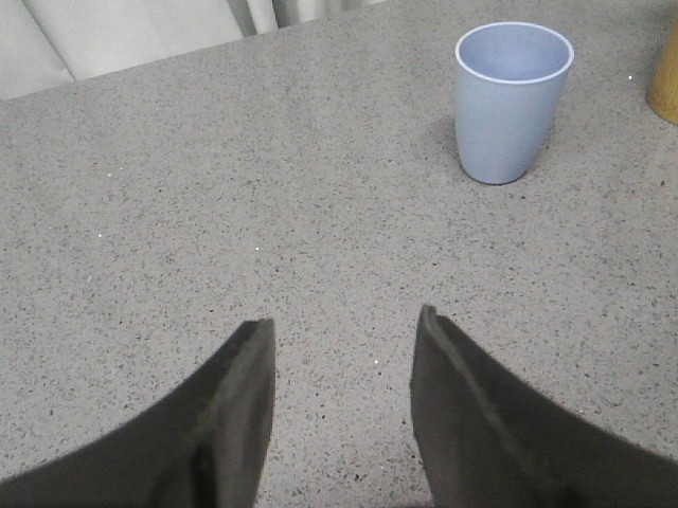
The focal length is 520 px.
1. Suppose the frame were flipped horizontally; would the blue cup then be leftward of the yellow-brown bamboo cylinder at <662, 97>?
no
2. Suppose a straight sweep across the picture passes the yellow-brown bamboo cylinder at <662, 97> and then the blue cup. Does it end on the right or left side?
left
